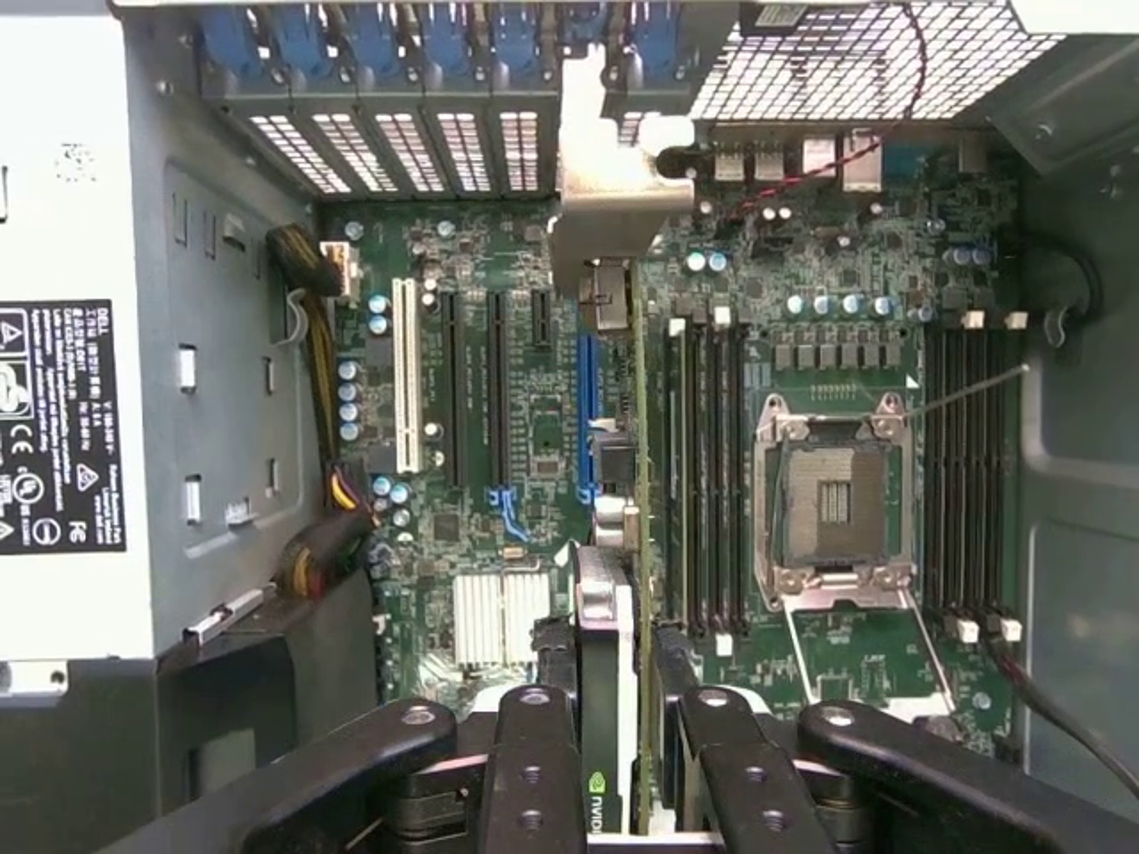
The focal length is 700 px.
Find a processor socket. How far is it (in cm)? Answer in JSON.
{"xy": [832, 488], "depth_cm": 32.9}
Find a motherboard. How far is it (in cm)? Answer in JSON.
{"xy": [805, 303], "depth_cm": 32.5}
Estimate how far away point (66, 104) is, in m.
0.172
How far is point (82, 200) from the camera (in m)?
0.173
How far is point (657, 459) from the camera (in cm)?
32.5
